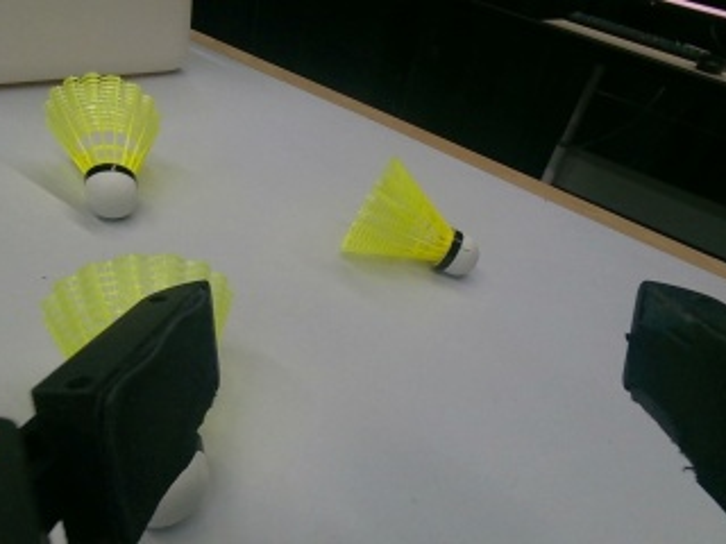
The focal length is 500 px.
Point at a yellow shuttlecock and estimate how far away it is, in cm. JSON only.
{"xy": [103, 112], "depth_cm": 28.2}
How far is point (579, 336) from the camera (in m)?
0.29
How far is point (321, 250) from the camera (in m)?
0.30
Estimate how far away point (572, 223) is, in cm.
42.7
